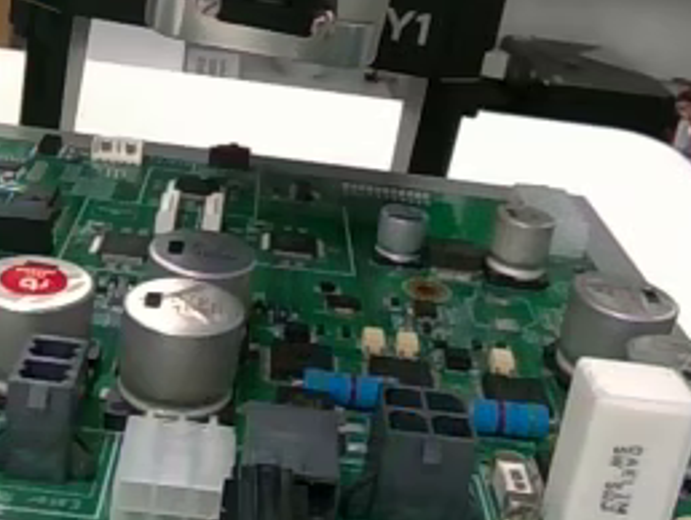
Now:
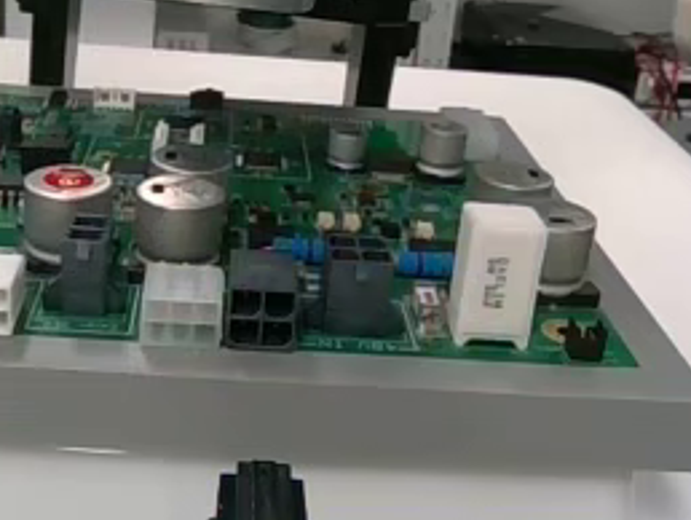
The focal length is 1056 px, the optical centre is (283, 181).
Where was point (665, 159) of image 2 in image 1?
out of view
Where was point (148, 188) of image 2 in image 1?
[140, 299]
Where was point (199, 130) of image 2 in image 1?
[217, 201]
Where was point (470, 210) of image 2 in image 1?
[587, 371]
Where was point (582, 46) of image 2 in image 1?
[622, 89]
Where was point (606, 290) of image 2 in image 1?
out of view
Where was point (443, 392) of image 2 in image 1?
out of view
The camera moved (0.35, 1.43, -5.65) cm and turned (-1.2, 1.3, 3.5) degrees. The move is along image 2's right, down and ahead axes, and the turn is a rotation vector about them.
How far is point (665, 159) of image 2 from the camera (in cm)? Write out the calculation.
Match in image 1: out of view, so can't triangulate
Depth ≈ 78.5 cm
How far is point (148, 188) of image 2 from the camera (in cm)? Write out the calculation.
Match in image 1: (140, 299)
Lens distortion: small
Without the rotation = (140, 299) rotated by (1.2, -1.3, -3.5) degrees = (123, 286)
Parallax in y = 286 - 188 = 98 px
Pixels from centre = 286 - 181 = 105 px
Depth = (focal length * move down - pixels from centre * move ahead) / parallax = (1056 * 1.43 - 105 * (-5.65)) / 98 = (1510.08 - (-593.25)) / 98 = 2103.33 / 98 = 21.5 cm
